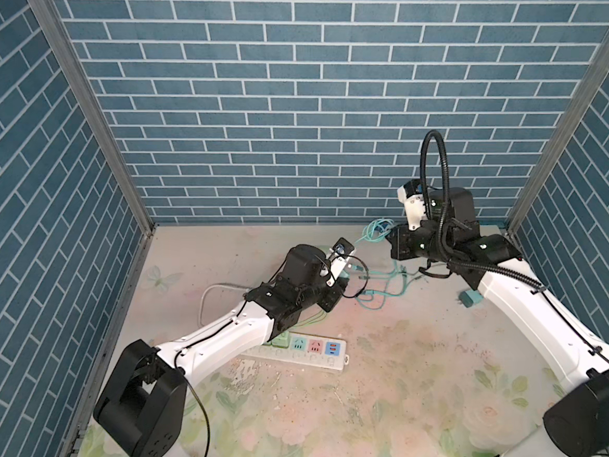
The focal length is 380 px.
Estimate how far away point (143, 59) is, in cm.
88.5
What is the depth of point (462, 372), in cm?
92.4
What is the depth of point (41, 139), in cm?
80.2
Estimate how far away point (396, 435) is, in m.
0.833
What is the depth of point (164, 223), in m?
1.286
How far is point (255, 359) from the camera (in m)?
0.930
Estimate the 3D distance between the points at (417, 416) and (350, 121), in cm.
73.7
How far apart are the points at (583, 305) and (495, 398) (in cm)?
33.3
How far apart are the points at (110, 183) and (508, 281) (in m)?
1.029
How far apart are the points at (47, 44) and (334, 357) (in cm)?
93.7
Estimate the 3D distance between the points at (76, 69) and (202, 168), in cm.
36.4
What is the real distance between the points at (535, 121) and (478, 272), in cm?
67.9
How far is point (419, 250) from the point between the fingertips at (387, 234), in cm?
13.2
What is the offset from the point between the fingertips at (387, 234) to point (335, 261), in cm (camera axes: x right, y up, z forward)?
-11.5, -5.7, -8.3
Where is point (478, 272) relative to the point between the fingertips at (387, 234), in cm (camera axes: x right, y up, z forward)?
8.5, -7.3, -25.8
